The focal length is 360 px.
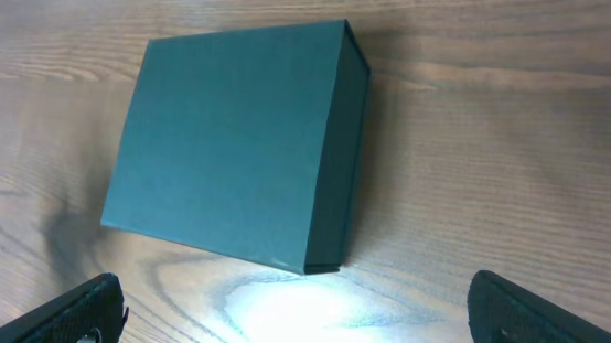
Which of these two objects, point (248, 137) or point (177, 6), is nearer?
point (248, 137)

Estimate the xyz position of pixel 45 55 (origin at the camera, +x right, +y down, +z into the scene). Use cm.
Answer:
(-42.5, -19.0, 56.1)

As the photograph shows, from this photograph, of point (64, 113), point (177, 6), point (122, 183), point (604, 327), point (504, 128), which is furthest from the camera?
point (64, 113)

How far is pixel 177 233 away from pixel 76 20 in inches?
18.77

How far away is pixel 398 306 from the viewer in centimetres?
28.0

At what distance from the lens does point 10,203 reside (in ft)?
1.701

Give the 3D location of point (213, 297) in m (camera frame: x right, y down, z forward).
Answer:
(-0.091, 0.123, 0.348)

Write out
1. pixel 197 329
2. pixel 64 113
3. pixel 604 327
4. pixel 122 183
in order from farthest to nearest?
pixel 64 113 → pixel 197 329 → pixel 122 183 → pixel 604 327

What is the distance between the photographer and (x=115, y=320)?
0.296 ft

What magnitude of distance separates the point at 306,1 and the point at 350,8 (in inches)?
2.06

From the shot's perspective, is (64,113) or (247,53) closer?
(247,53)

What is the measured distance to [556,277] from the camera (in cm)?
24.5

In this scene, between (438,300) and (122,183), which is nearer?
(438,300)

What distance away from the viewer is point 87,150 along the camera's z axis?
47.0 centimetres

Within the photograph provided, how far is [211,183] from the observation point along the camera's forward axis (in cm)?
26.8

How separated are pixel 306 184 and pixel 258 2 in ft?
0.861

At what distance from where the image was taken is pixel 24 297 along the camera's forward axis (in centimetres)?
46.2

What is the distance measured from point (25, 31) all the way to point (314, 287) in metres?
0.678

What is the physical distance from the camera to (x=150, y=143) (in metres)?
0.304

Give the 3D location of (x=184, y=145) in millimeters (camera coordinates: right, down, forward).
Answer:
(-99, -22, 288)

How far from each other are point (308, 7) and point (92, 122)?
13.07 inches

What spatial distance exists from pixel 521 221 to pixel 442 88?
118mm

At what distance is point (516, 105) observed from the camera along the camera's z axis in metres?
0.276
